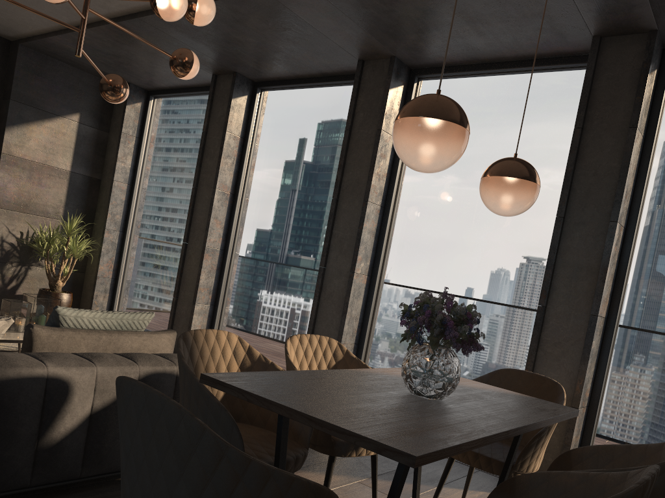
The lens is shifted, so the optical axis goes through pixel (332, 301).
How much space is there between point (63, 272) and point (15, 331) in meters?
2.73

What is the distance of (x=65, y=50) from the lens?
6.18m

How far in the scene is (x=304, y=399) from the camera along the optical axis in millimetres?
1674

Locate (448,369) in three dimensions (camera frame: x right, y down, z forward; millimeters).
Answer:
(406, 240, 2009)

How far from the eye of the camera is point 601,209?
12.1ft

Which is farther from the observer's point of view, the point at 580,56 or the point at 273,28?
the point at 273,28

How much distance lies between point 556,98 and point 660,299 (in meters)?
1.62

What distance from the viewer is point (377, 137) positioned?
4.73 metres

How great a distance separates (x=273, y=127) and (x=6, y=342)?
3.29 meters

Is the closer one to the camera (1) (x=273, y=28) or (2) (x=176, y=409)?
(2) (x=176, y=409)

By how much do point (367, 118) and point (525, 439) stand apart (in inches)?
119

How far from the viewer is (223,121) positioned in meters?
5.94

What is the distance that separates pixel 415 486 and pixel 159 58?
5.13 meters

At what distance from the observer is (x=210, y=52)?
17.8 feet

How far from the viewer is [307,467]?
3388 mm

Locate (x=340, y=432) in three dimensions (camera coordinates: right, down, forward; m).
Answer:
(0.02, 0.33, 1.44)

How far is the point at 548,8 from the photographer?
3532mm

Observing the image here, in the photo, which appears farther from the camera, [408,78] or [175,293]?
[175,293]

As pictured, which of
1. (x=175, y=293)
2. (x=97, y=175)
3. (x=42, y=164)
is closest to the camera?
(x=175, y=293)

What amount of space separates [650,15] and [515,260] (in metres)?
1.72

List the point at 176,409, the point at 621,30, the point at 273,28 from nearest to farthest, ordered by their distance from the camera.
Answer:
the point at 176,409 < the point at 621,30 < the point at 273,28

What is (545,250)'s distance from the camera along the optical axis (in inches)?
163

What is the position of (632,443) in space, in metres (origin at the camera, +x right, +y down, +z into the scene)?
(1.94, 0.92, 3.70)
